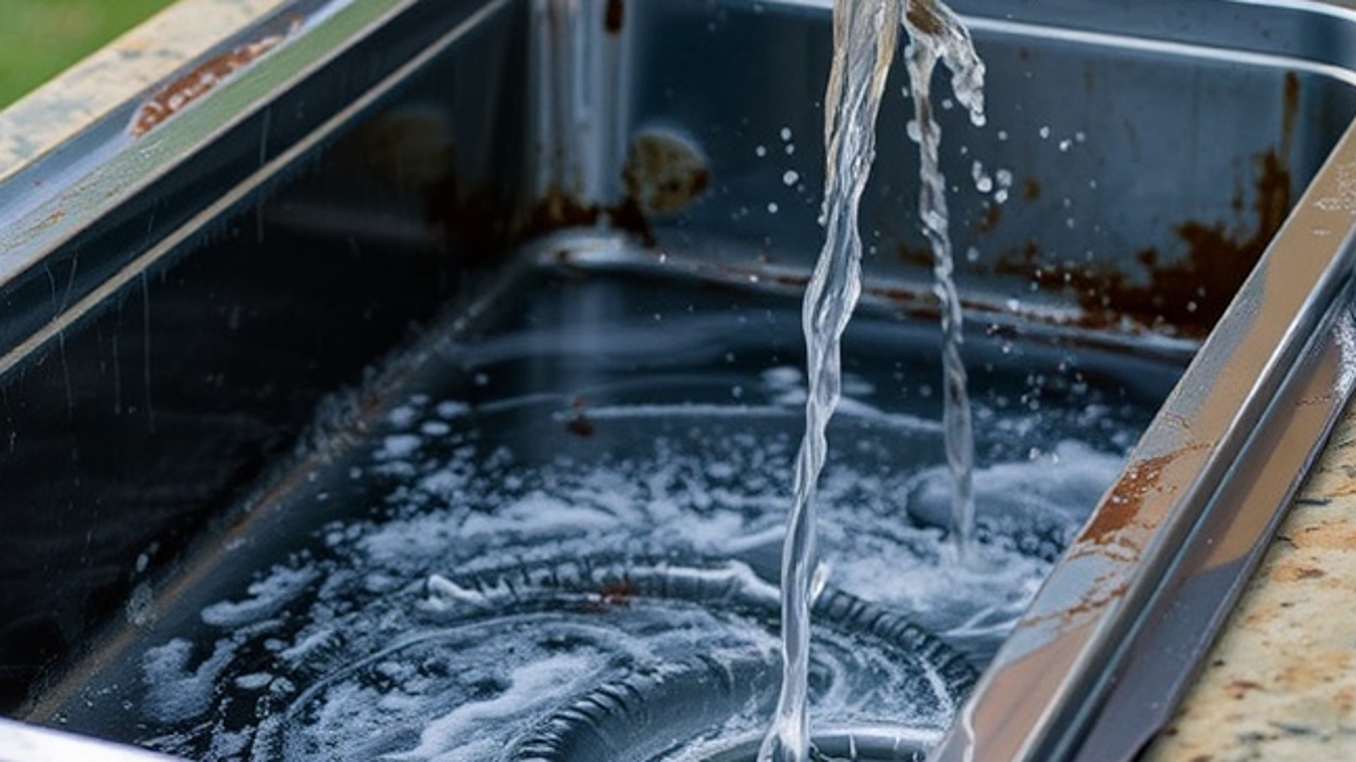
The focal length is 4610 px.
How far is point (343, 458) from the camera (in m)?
1.05
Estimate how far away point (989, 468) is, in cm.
103.6
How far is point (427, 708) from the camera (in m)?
0.93
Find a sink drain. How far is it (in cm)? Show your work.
Location: (590, 704)
Opposite edges: (230, 715), (970, 681)
Size in pixels = √((970 − 230)² + (715 − 681)²) = 741 px
Physical size ≈ 15.1 cm
Depth = focal length × physical size / size in pixels = 4610 × 15.1 / 741 = 93.9 cm
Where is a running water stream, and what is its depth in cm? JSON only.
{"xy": [836, 289], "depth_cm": 93.0}
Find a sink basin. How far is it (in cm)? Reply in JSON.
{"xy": [508, 451], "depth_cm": 104.8}
